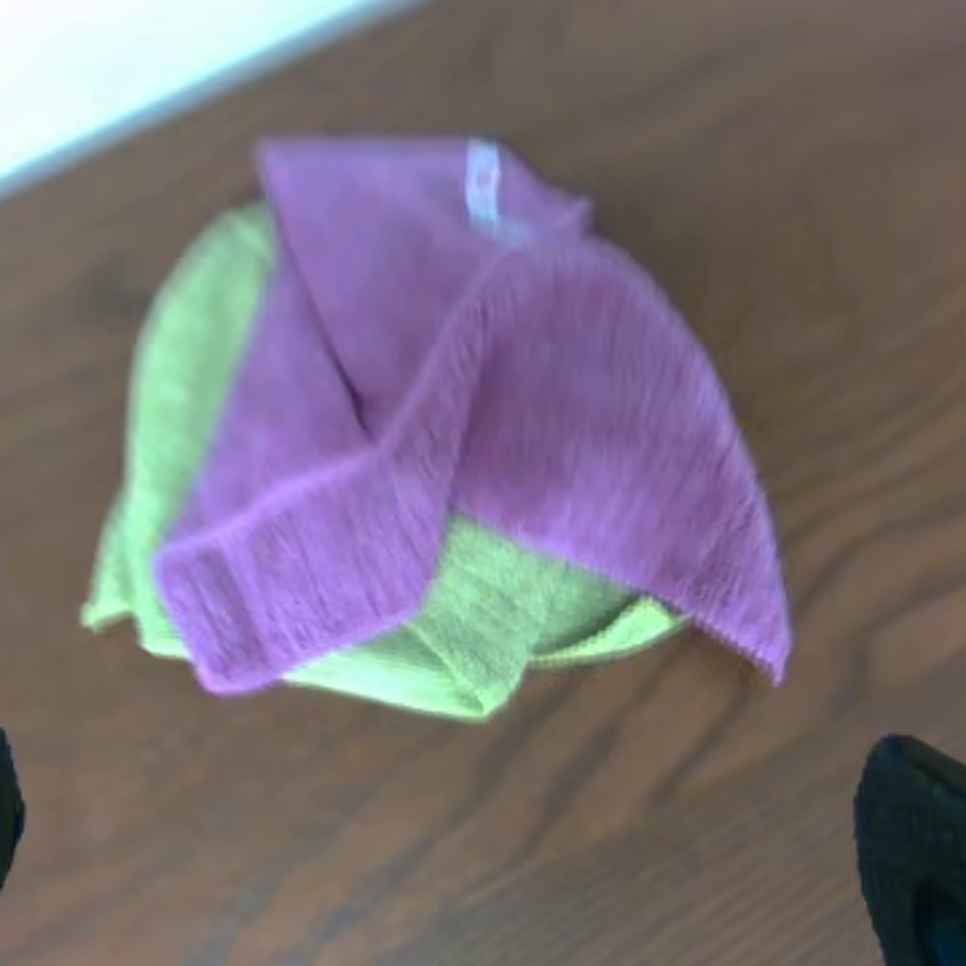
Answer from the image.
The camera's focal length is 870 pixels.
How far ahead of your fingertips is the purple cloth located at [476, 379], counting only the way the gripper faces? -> 182 millimetres
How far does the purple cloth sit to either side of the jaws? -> Right 13 millimetres
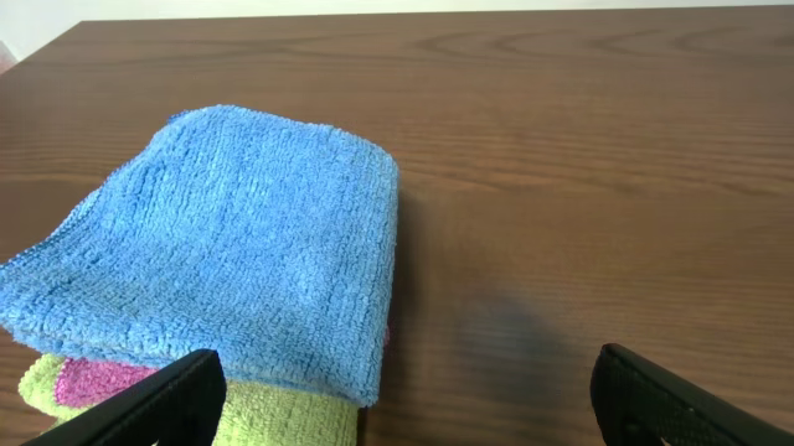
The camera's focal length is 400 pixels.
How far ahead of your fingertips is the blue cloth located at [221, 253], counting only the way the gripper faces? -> 73 millimetres
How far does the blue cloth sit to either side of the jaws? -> Left 73 millimetres
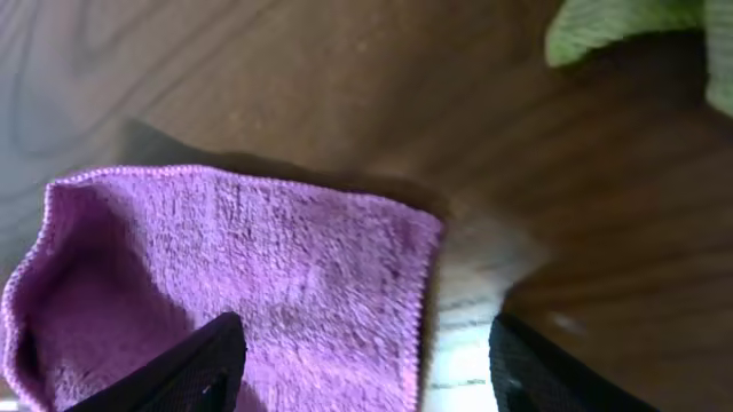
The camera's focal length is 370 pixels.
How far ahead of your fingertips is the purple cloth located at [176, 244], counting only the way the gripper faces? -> 59 millimetres
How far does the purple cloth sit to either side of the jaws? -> Left 77 millimetres
